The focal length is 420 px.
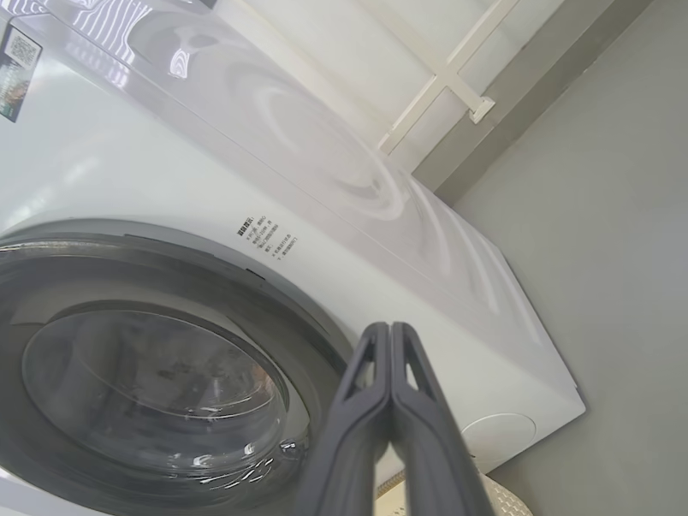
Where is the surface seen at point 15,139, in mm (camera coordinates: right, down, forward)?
(-253, -91, 346)

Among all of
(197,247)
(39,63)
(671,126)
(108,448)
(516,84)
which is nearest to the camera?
(39,63)

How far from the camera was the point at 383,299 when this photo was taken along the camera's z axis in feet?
1.351

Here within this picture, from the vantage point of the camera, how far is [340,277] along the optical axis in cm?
40.0

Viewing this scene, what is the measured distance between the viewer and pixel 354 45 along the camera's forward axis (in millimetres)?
1171

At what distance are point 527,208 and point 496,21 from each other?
520 millimetres

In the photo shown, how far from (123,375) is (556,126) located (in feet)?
3.348

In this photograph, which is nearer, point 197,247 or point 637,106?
point 197,247

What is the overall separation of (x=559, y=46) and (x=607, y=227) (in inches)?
23.30

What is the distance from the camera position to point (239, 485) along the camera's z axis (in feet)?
1.771

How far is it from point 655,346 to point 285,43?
3.608ft

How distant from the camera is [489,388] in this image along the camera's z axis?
1.553 feet

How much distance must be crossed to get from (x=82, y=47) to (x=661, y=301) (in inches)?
26.82

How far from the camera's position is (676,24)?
0.836 metres

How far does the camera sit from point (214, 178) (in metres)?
0.358

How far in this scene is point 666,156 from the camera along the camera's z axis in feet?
2.176

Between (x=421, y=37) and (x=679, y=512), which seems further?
(x=421, y=37)

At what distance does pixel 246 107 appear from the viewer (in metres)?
0.496

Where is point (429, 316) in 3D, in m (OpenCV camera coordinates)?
(0.087, 0.060, 0.424)

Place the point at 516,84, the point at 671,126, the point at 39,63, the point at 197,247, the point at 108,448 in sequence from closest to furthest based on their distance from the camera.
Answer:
the point at 39,63
the point at 197,247
the point at 108,448
the point at 671,126
the point at 516,84

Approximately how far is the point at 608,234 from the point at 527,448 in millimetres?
378

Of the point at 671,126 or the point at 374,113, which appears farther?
the point at 374,113

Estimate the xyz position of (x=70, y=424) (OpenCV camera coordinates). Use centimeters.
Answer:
(-34.7, 21.2, 53.3)
